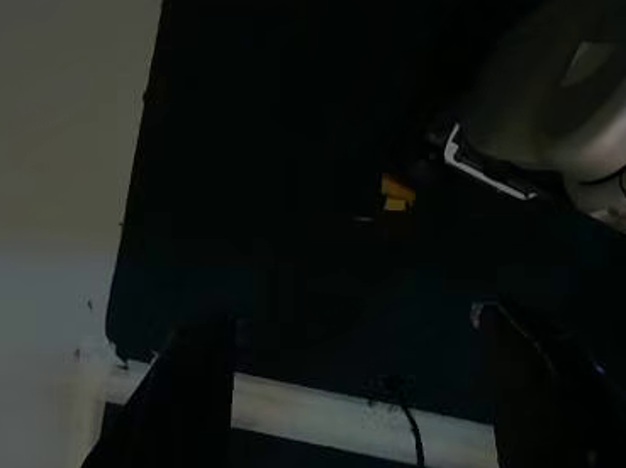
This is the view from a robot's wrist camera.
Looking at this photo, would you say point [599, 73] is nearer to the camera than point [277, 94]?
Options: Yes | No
Yes
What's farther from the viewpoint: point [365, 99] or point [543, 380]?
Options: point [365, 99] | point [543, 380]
point [365, 99]
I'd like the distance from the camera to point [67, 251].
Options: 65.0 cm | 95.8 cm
65.0 cm
